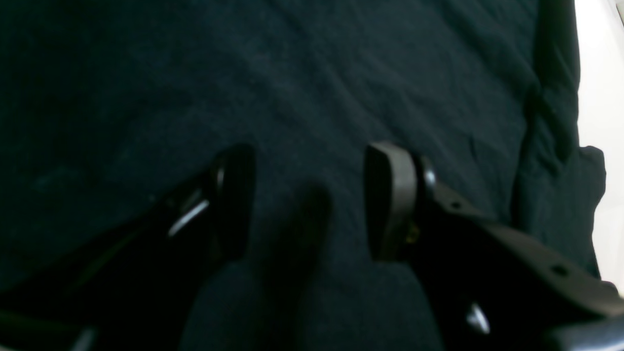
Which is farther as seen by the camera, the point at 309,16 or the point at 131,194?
the point at 309,16

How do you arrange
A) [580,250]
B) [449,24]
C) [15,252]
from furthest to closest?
[580,250] → [449,24] → [15,252]

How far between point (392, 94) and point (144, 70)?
12.4cm

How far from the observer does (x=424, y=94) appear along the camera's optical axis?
0.574 feet

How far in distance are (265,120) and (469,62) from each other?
0.160 meters

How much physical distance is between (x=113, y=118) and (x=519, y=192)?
0.881ft

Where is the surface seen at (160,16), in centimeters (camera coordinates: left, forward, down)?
(5.8, 10.8, -6.1)

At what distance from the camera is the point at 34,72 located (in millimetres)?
90

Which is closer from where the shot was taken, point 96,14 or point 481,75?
point 96,14

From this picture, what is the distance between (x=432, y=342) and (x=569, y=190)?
0.199m

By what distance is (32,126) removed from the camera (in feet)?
0.292

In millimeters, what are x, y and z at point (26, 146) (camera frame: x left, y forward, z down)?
(91, 88, -9)

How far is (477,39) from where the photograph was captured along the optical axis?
0.202m

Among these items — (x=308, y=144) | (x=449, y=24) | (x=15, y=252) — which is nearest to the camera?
(x=15, y=252)

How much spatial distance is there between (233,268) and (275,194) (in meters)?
0.036

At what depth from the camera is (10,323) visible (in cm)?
4.1

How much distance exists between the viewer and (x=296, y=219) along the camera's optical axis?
131 millimetres

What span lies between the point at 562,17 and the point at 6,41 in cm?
36.7

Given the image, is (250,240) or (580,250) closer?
(250,240)

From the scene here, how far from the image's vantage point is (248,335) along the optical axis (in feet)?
0.387

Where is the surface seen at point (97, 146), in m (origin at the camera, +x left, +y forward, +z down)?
(0.074, 0.097, -0.010)

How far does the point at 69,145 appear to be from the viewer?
93 mm

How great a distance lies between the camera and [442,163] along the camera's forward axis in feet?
0.593
